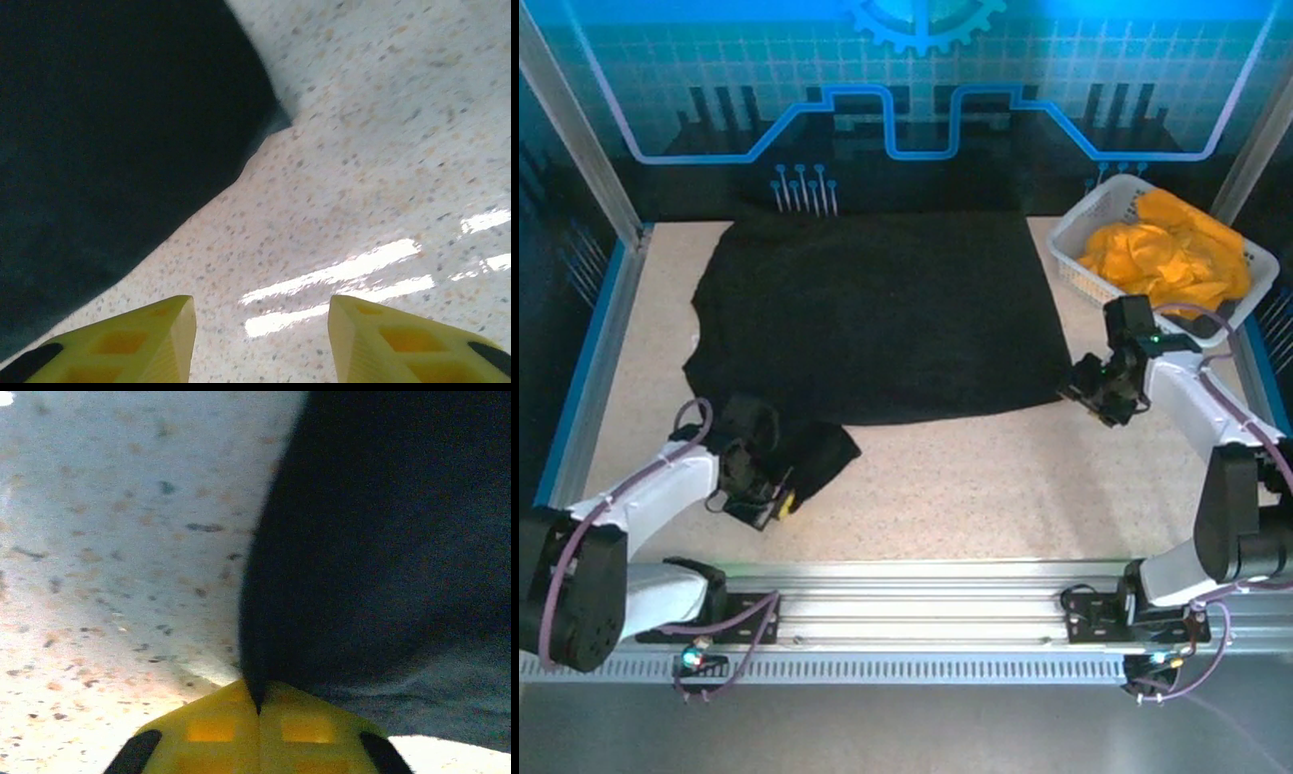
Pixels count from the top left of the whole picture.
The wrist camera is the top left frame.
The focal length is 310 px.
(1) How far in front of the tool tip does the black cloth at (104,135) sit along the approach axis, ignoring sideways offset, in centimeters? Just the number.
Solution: 10.9
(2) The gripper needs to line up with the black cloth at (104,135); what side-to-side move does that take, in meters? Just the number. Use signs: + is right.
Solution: -0.091
